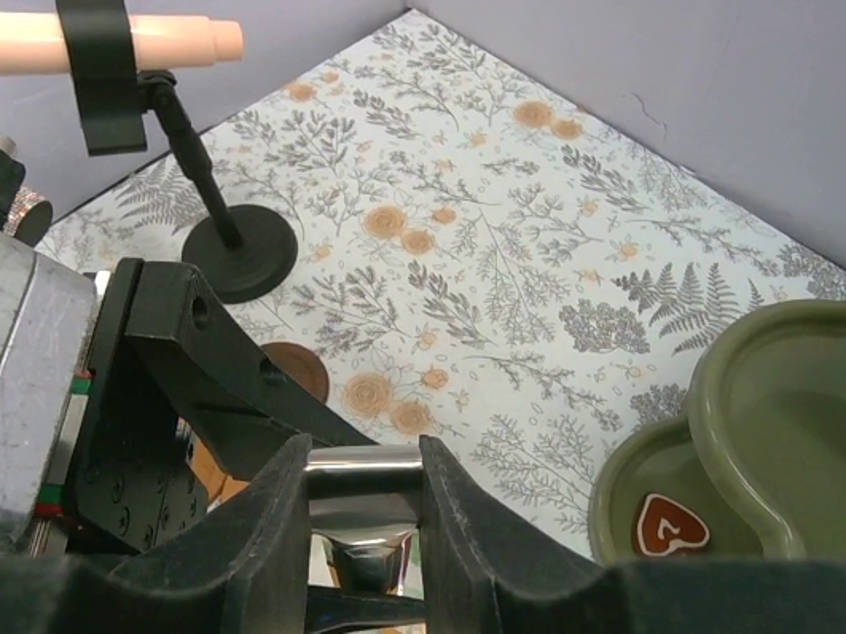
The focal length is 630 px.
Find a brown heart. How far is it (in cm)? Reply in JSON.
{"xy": [668, 529], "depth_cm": 41.4}
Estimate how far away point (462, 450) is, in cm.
47.2
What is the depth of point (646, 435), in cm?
44.5
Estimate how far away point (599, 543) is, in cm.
41.8
